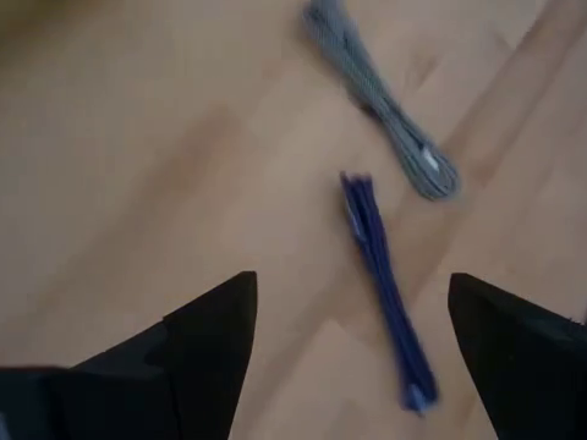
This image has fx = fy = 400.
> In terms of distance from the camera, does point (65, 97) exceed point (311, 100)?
No.
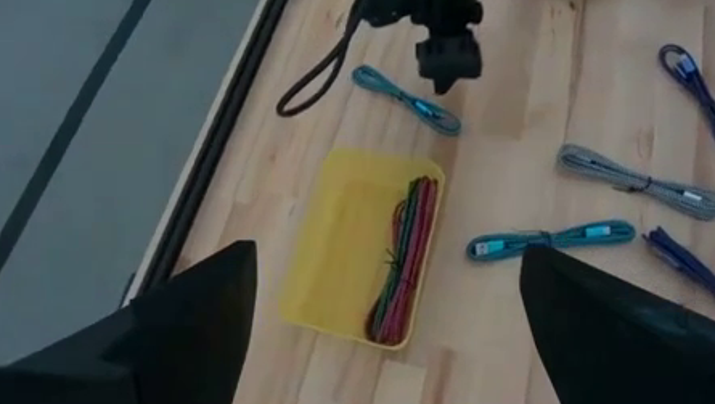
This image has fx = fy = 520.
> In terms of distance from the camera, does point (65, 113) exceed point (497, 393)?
Yes.
